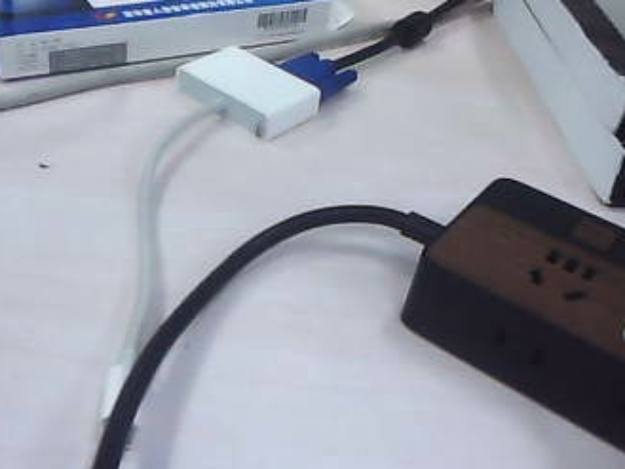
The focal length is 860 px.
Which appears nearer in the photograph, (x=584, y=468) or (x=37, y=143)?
(x=584, y=468)

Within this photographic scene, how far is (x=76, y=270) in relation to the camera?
1.013ft

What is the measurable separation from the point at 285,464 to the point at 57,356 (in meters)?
0.082

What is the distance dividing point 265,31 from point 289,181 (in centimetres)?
12.9

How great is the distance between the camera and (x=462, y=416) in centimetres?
28.1

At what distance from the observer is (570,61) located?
429mm

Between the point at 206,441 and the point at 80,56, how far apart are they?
0.233 metres

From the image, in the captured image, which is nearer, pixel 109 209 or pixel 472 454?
pixel 472 454

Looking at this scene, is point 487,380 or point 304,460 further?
point 487,380

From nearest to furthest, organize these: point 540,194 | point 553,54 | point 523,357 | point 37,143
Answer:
point 523,357
point 540,194
point 37,143
point 553,54

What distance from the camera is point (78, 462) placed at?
246mm

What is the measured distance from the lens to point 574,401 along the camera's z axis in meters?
0.282

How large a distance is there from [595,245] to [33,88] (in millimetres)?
258

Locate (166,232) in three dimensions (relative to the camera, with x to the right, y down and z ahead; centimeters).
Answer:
(-5.7, -0.1, 33.3)

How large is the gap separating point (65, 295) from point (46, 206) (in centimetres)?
5.4

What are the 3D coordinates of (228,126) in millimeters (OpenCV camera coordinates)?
(-39, -51, 402)

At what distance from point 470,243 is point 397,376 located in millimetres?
52

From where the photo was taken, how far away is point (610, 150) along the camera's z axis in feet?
1.262

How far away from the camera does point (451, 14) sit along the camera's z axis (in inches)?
21.22

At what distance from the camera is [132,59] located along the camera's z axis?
43.2 cm

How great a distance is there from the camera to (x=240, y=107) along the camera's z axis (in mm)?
396

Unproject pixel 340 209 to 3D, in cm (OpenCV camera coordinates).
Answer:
(1.1, -1.0, 33.3)

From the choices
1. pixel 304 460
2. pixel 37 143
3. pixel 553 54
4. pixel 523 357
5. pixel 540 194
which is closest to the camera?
pixel 304 460
